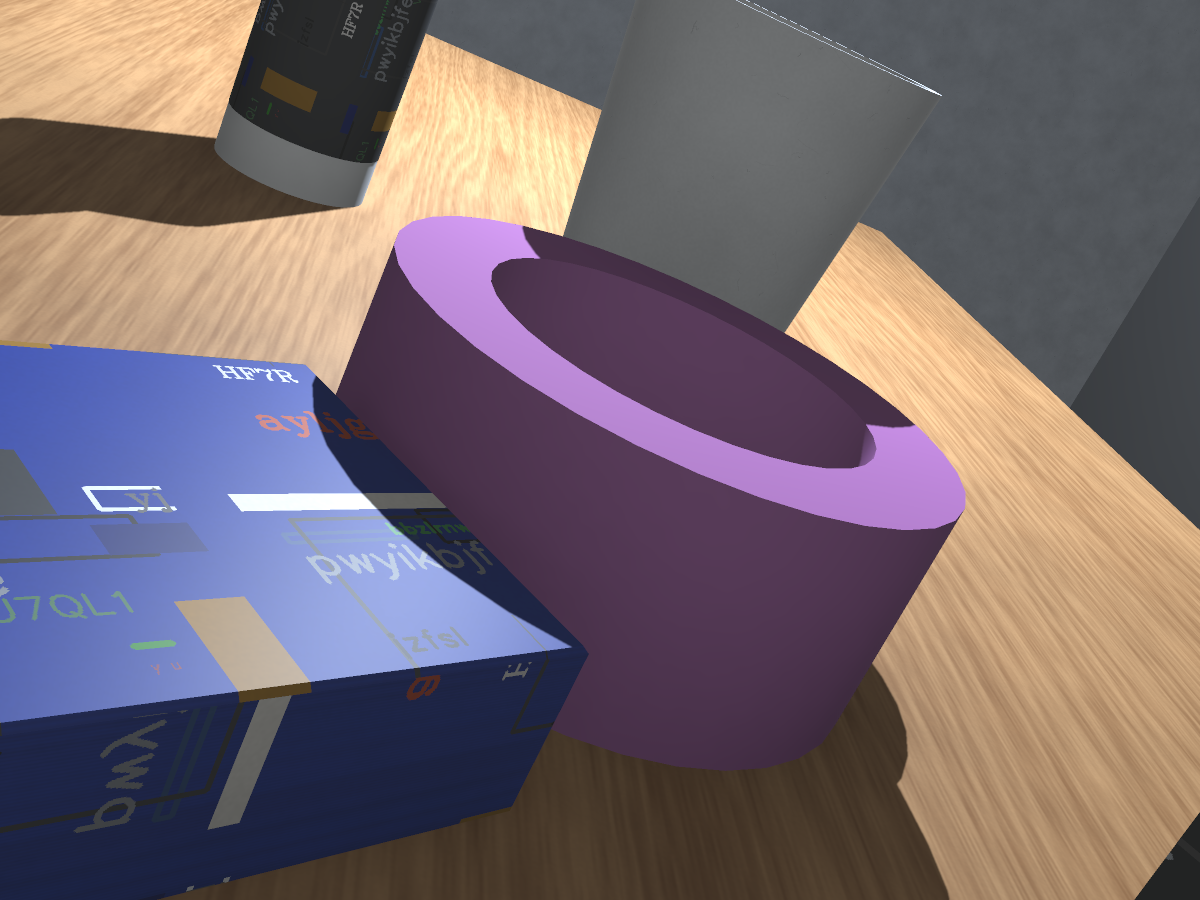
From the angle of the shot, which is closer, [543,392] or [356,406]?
[543,392]

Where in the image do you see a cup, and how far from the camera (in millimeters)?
(740, 151), 293 millimeters

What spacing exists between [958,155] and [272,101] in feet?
8.312

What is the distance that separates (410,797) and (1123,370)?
880 millimetres

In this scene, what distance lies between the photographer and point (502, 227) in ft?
0.869

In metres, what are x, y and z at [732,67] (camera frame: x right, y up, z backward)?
(0.029, 0.083, -0.287)

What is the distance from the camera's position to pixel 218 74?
0.494 m

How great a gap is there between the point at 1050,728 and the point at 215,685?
20.6cm

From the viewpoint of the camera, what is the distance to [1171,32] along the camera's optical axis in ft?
8.641

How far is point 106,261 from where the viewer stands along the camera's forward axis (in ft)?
0.958

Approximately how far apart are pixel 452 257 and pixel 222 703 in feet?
0.381

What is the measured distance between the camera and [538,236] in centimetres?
27.1

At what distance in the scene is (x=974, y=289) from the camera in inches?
111.55

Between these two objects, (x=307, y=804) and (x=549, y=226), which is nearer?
(x=307, y=804)

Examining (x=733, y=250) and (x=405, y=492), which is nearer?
(x=405, y=492)

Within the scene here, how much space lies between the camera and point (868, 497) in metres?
0.210

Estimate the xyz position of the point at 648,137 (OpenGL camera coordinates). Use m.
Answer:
(0.011, 0.072, -0.302)

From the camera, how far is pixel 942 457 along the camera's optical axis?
251mm
